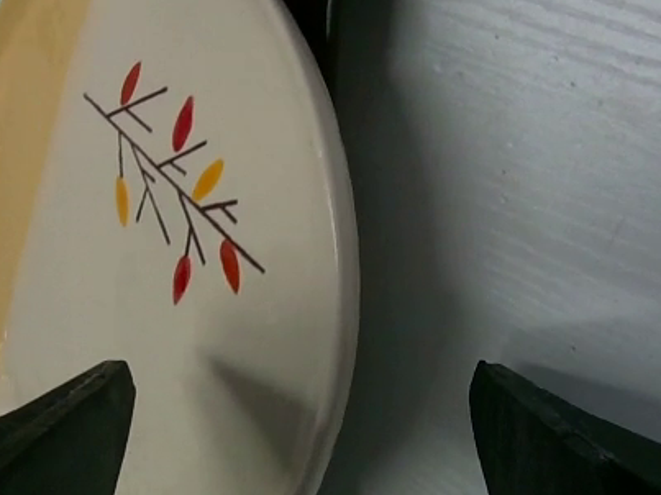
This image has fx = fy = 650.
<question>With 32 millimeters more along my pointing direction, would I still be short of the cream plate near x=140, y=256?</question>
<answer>yes</answer>
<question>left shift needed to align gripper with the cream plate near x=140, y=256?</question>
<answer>yes</answer>
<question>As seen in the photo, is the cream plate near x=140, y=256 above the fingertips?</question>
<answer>yes</answer>
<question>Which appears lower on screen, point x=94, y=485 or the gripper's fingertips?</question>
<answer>point x=94, y=485</answer>
